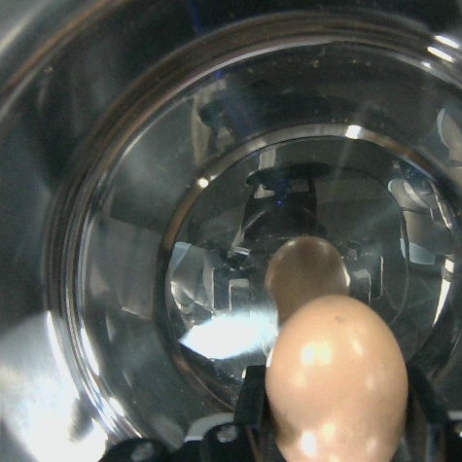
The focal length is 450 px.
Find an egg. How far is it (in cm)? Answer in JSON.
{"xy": [337, 373], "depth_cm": 12.9}
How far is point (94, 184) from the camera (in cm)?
17.3
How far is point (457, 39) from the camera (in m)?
0.167
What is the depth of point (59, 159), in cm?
15.6
